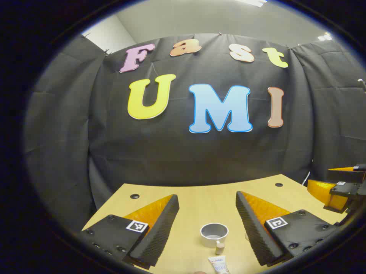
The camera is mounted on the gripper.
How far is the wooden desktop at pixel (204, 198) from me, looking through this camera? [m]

0.571 metres

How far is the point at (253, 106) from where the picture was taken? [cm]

67.4 centimetres

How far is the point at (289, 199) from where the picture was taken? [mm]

368 millimetres

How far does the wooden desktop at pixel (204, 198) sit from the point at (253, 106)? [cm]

70.7 centimetres

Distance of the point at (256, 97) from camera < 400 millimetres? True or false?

false

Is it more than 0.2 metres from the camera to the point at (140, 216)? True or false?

false

